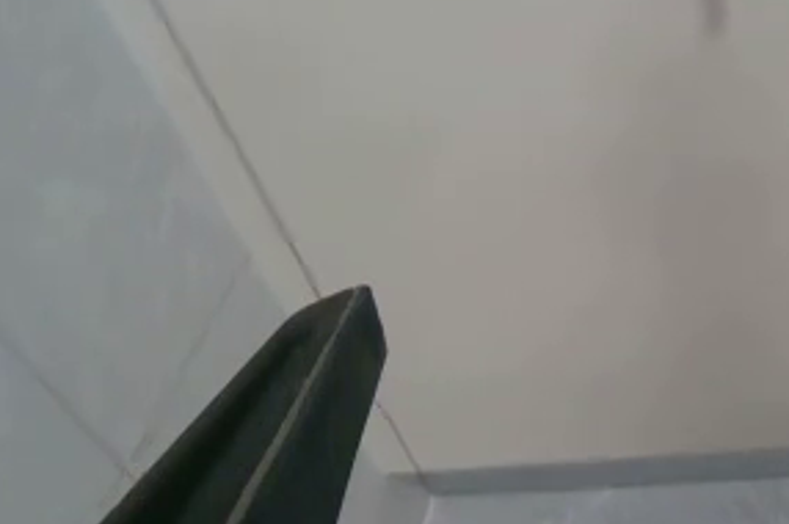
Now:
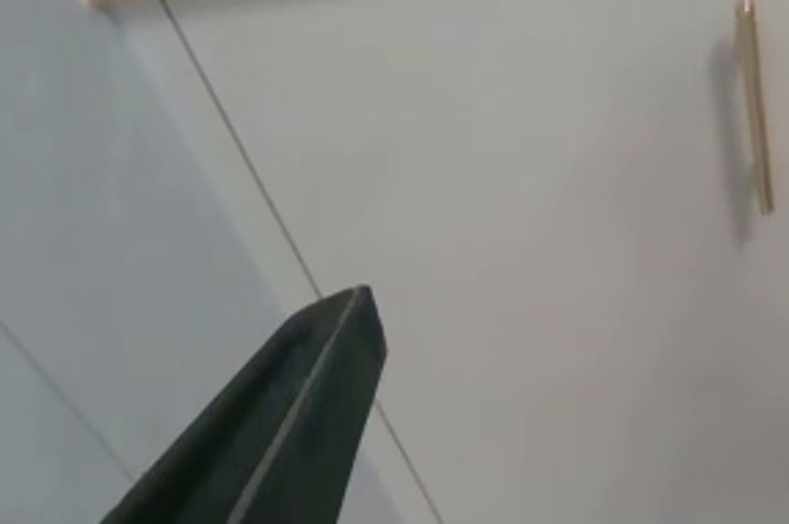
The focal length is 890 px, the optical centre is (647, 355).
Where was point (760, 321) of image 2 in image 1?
[739, 137]
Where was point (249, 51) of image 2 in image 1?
out of view
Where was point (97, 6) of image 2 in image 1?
out of view
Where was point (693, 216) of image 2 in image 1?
out of view
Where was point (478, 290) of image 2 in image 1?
[407, 99]
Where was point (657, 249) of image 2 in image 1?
[615, 38]
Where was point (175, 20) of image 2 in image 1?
out of view
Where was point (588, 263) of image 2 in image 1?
[534, 58]
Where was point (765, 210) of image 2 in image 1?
out of view
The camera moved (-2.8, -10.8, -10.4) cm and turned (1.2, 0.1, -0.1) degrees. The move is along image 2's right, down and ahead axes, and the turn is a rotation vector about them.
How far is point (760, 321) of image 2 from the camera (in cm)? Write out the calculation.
Match in image 1: (739, 137)
Lens distortion: small
With the camera's turn undone = (739, 137) rotated by (-1.2, -0.1, 0.1) degrees = (737, 157)
Shift in y = 157 - 321 = -164 px
Pixels from centre = 157 - 355 = -198 px
Depth = (focal length * move down - pixels from centre * move ahead) / shift = (890 * (-10.8) - (-198) * (-10.4)) / (-164) = (-9612 - 2059.2) / (-164) = -11671.2 / (-164) = 71.2 cm
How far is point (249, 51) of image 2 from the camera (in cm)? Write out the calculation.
Match in image 1: out of view, so can't triangulate
Depth: about 56.3 cm
